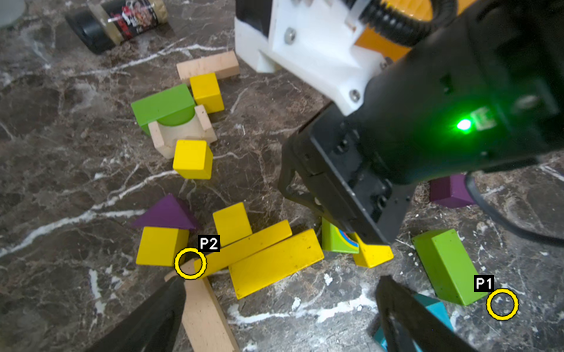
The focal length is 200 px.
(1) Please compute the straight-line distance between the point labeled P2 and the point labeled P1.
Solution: The Euclidean distance from the point labeled P2 to the point labeled P1 measures 13.0 in.
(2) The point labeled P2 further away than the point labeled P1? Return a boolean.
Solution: false
